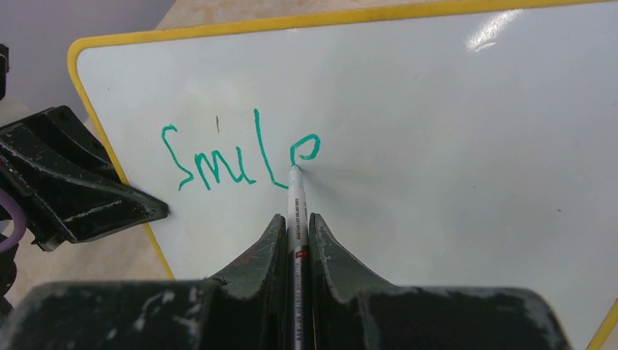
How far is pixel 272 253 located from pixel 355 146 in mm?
102

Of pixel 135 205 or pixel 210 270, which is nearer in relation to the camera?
pixel 135 205

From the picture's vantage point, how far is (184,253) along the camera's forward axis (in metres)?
0.28

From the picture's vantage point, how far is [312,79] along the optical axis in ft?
0.55

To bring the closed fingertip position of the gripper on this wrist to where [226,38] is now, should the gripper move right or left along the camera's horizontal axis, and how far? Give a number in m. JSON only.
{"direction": "left", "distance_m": 0.040}

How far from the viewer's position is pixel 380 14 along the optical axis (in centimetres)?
14.3

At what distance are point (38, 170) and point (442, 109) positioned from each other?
273 mm

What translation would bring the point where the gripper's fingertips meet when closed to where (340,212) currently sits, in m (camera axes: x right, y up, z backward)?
(0.025, -0.003, -0.061)

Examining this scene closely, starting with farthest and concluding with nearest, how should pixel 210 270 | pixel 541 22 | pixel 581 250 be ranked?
pixel 210 270
pixel 581 250
pixel 541 22

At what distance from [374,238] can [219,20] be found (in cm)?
50.2

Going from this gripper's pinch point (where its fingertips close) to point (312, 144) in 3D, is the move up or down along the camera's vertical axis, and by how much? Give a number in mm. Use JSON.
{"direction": "up", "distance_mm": 40}

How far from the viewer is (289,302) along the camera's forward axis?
0.322ft

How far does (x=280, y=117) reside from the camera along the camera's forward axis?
184mm

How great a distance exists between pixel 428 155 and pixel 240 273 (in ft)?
0.42

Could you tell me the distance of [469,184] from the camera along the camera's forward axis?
0.17 metres

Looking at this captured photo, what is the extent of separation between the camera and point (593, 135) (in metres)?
0.14

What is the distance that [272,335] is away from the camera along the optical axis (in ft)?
0.25

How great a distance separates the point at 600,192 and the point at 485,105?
74 millimetres

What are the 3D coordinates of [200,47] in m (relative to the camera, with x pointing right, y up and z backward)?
(-0.061, 0.072, -0.174)

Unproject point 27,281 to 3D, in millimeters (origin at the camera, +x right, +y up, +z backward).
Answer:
(-411, -152, -454)

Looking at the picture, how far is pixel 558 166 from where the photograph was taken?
154 mm

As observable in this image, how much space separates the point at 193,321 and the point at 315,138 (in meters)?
0.16

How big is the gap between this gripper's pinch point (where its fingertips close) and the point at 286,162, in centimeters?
6.0

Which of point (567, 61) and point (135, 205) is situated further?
point (135, 205)

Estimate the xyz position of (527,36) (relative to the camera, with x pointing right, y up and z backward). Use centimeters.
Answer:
(9.2, 5.9, -13.0)

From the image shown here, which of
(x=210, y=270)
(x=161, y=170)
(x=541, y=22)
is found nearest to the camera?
(x=541, y=22)

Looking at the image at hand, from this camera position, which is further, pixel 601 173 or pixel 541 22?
pixel 601 173
